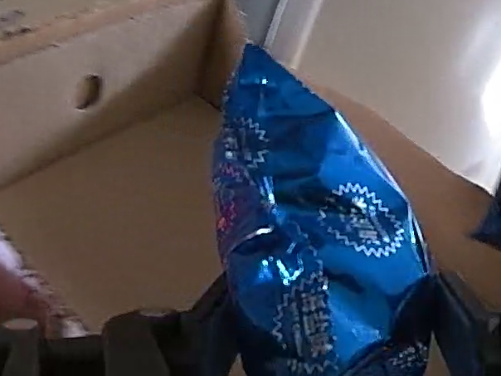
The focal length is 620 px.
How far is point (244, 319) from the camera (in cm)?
12.1
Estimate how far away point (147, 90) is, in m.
0.339
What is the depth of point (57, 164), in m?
0.298
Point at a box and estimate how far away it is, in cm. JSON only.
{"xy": [81, 216], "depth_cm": 28.1}
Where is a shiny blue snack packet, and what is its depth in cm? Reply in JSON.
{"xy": [320, 246], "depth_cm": 13.1}
